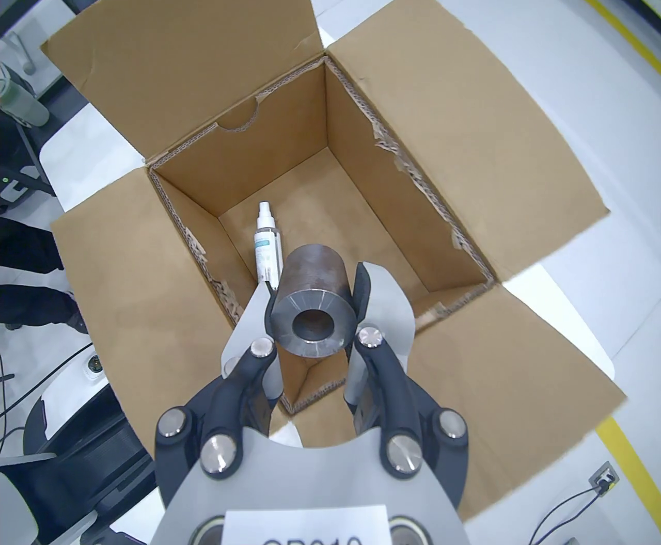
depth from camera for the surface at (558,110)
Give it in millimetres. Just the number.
1018
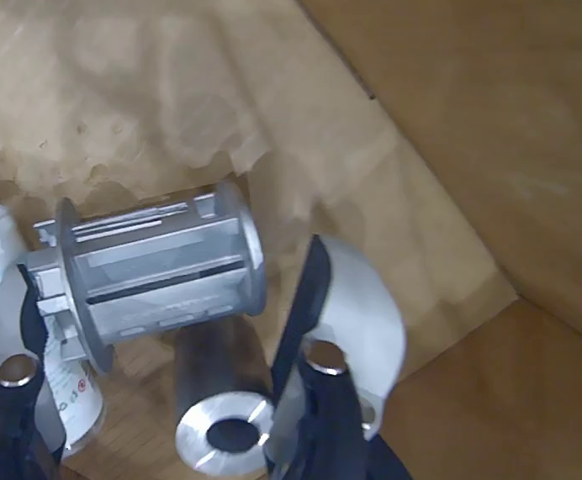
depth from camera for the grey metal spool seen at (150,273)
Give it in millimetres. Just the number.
101
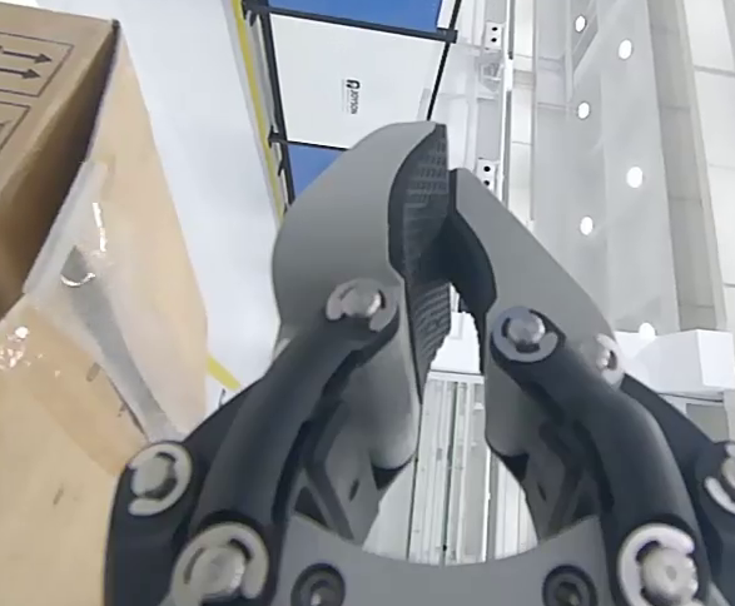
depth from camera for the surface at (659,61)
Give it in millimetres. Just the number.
9358
